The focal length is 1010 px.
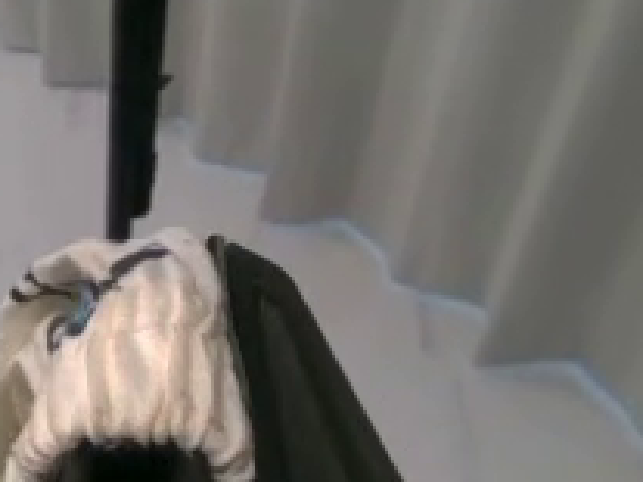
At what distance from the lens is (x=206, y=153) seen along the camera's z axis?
1.755m

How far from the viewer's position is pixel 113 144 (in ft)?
2.815

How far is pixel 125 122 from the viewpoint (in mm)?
844

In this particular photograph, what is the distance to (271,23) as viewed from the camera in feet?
5.195

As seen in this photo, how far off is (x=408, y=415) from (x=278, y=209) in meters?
0.429

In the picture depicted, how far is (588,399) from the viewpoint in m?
1.482

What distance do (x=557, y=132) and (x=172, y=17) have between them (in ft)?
2.319

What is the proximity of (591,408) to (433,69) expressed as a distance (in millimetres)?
515

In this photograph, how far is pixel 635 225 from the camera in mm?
1360

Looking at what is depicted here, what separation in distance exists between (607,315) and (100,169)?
82.2 cm

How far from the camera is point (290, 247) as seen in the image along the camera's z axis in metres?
1.623

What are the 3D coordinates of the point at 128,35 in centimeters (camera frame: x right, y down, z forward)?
(-15.3, -16.2, 78.9)

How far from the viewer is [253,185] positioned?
173.0cm

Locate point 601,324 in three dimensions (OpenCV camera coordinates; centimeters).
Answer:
(36.7, 11.6, 145.2)

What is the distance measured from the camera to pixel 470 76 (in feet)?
4.546

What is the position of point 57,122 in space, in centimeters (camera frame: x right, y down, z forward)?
(-47.7, -21.5, 177.2)

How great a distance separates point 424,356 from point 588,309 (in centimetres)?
22.6
